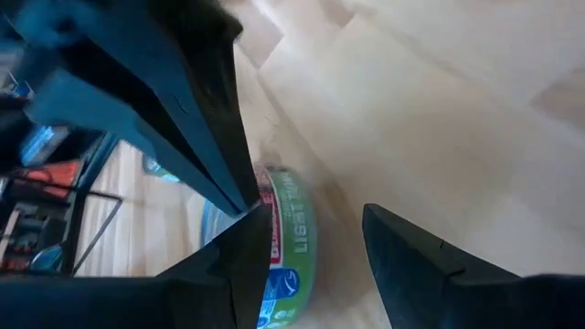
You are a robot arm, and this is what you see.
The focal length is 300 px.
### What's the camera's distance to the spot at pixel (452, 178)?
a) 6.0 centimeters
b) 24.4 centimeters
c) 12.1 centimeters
c)

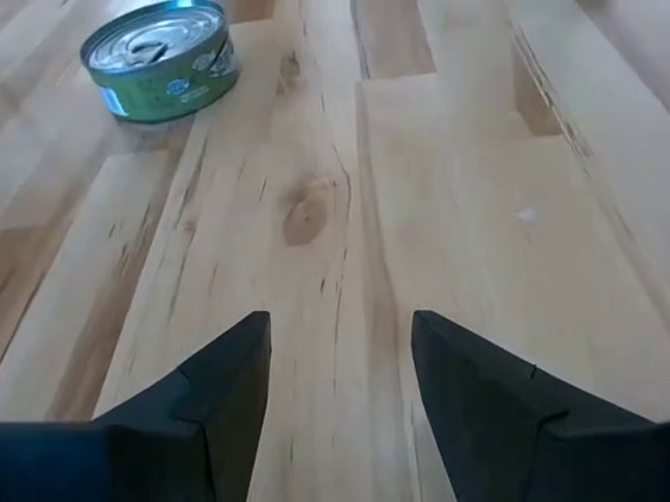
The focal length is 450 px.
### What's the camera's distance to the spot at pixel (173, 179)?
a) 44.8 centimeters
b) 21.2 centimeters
b)

